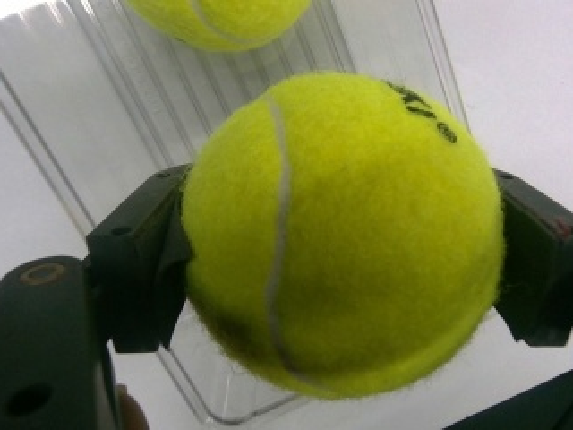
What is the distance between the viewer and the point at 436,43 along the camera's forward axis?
6.35 inches

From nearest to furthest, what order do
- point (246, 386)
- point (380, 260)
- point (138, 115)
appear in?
point (380, 260), point (138, 115), point (246, 386)

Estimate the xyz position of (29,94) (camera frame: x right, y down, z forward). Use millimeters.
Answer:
(-98, -46, 155)

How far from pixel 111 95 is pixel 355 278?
0.441ft

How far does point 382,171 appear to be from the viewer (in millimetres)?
66

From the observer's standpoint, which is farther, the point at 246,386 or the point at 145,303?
the point at 246,386

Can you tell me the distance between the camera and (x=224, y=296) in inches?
2.89

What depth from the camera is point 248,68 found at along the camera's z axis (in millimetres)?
158

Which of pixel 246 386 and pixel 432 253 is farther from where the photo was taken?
pixel 246 386

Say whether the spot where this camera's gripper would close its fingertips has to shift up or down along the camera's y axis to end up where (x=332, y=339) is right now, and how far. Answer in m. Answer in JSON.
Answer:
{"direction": "down", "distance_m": 0.026}

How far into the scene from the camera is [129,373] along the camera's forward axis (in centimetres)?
18.9

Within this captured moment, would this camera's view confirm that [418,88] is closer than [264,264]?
No

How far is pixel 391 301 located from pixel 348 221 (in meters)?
0.016

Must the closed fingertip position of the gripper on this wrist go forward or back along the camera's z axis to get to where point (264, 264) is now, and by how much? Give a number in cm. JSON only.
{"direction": "back", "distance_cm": 3.8}

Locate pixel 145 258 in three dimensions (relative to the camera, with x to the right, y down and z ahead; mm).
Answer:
(-26, 8, 75)

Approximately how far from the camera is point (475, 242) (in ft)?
0.222

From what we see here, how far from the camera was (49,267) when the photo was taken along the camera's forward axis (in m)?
0.075

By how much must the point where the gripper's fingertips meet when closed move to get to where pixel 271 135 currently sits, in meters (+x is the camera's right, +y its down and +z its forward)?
(-0.015, -0.010, -0.035)

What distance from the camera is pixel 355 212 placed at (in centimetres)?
6.5

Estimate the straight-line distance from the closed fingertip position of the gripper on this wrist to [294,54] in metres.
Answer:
0.080

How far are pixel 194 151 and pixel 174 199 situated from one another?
78mm

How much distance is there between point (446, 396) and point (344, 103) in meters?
0.200

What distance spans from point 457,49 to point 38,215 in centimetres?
19.0

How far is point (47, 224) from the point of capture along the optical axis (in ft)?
0.550

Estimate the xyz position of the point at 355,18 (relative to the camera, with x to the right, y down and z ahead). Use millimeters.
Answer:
(28, -80, 156)

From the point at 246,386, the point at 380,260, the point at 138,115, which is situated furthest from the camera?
the point at 246,386

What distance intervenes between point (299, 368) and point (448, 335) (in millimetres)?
28
